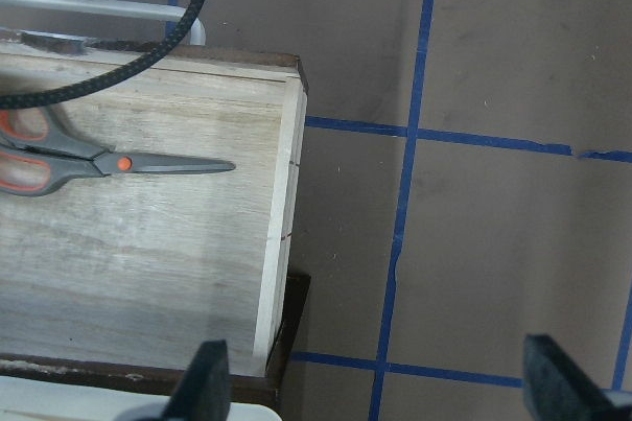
For the fingers to point straight at the scissors handle at <28, 174>, how much horizontal and vertical travel is needed?

left 25.0cm and up 3.3cm

how far ahead along the gripper direction is the scissors handle at <28, 174>

21.3cm

